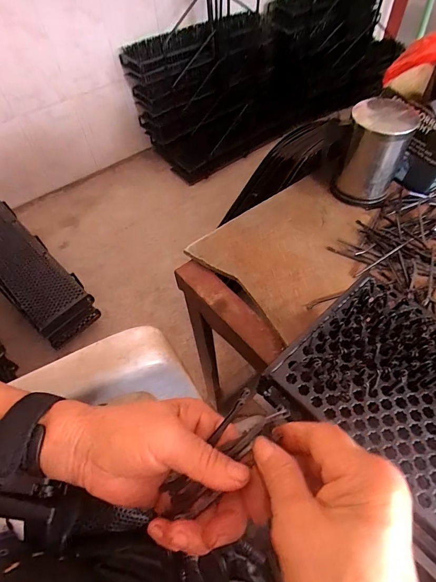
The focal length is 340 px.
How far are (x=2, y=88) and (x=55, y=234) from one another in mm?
493

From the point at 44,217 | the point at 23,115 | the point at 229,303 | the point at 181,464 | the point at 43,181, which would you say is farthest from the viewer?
the point at 43,181

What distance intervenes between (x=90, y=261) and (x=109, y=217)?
7.60 inches

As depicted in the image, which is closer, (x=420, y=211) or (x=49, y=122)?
(x=420, y=211)

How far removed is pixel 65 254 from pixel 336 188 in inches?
43.41

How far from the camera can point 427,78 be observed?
1.676ft

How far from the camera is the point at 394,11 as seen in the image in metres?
1.720

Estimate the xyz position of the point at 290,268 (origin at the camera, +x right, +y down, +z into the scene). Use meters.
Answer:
(0.093, -0.028, 0.429)

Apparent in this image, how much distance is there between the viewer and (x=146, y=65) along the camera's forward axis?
1.137 m

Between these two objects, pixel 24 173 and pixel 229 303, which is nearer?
pixel 229 303

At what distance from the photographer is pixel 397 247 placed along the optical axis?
1.379 feet

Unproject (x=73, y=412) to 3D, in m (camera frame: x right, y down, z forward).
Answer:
(-0.093, 0.079, 0.219)

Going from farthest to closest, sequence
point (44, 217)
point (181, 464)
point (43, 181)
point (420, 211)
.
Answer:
point (43, 181) > point (44, 217) > point (420, 211) > point (181, 464)

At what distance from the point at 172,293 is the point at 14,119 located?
0.706 meters

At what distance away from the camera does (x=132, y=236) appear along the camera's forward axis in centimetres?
127.6

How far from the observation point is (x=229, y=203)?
120.7cm

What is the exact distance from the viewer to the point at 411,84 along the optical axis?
501mm

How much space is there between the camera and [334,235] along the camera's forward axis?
0.455 metres

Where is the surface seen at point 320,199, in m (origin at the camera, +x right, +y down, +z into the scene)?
(0.154, -0.138, 0.507)

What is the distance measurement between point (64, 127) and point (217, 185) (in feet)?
1.768

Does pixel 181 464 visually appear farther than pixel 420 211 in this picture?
No

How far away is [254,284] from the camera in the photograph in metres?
0.416

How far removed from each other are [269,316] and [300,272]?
0.247ft
